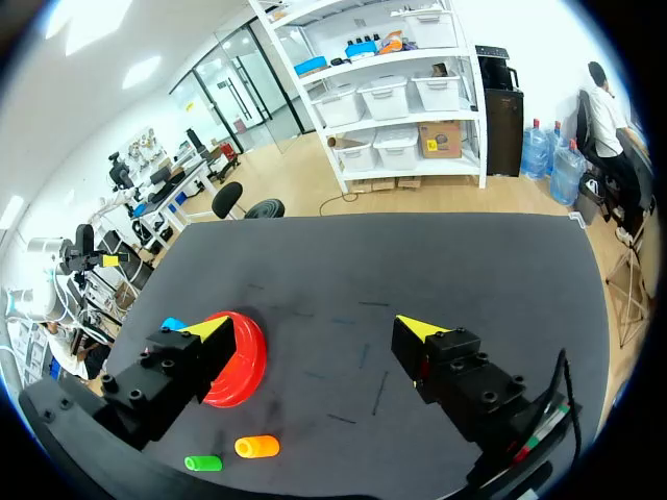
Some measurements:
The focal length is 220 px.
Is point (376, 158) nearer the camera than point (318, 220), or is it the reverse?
Point (318, 220) is closest.
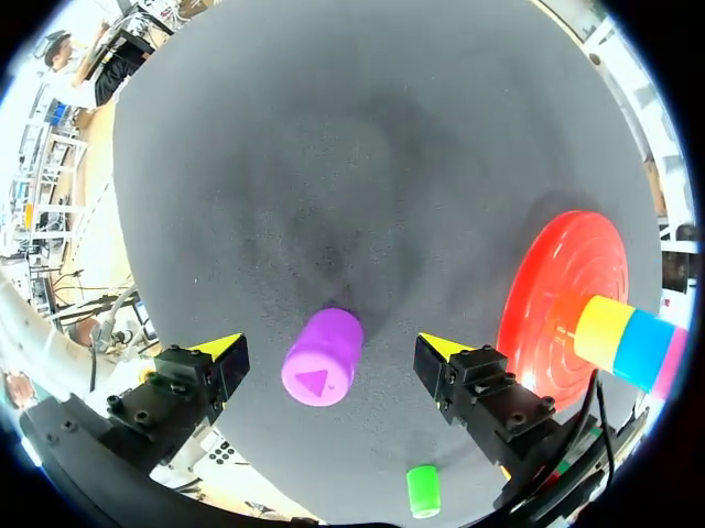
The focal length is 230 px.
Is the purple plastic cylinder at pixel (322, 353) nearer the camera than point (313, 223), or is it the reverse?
The purple plastic cylinder at pixel (322, 353) is closest.
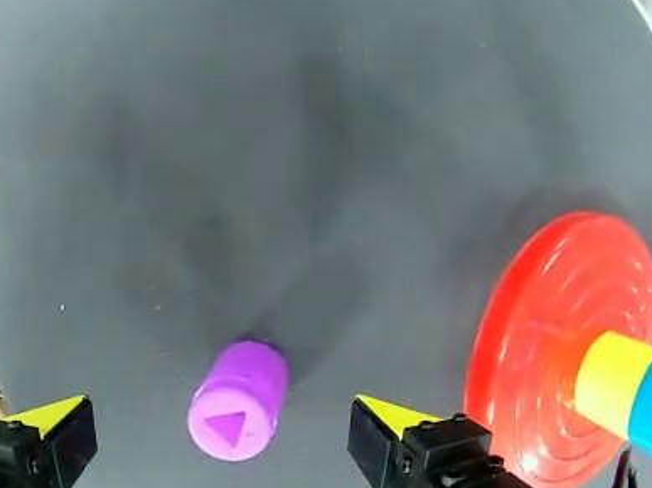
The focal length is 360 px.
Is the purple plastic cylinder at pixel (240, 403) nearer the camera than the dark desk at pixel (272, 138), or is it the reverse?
The purple plastic cylinder is closest.
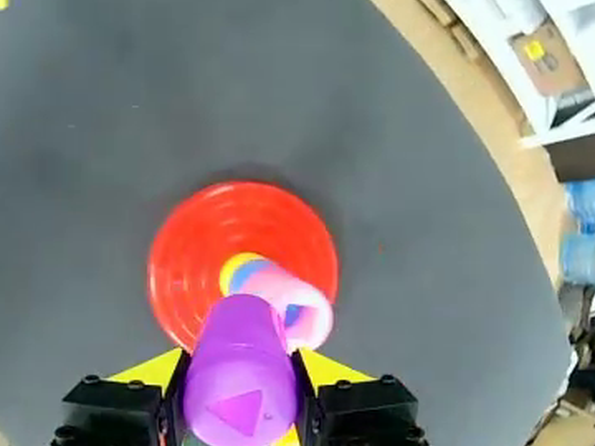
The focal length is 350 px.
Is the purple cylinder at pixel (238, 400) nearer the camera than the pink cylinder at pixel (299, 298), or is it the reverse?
The purple cylinder is closest.
